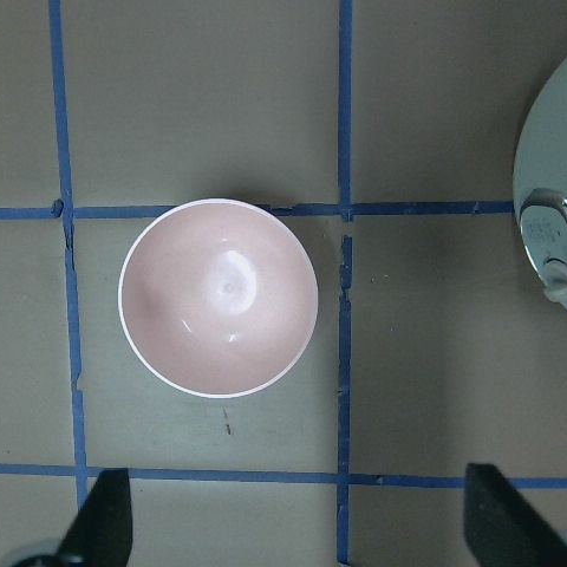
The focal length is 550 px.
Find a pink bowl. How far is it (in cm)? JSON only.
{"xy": [219, 299], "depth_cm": 46.8}
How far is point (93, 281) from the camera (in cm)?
48.1
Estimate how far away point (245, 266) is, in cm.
46.2
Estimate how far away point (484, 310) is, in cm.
45.6
